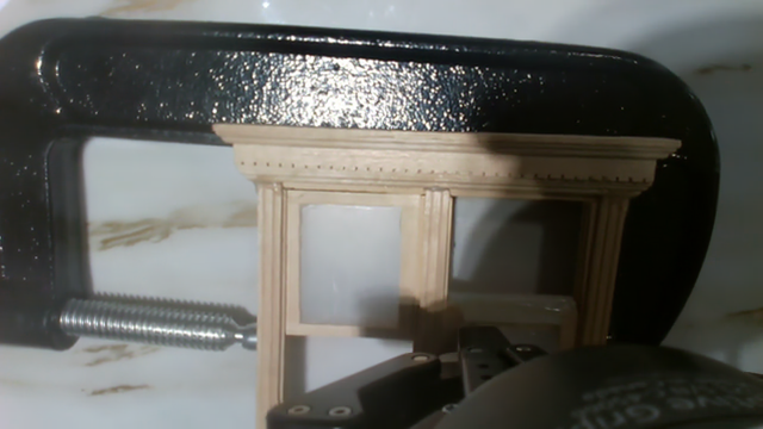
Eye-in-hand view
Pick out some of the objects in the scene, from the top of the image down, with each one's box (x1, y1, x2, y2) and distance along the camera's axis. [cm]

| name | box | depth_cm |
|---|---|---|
| wooden miniature window frame | [213, 124, 681, 429] | 18.4 |
| wooden miniature window frame | [285, 191, 421, 338] | 20.4 |

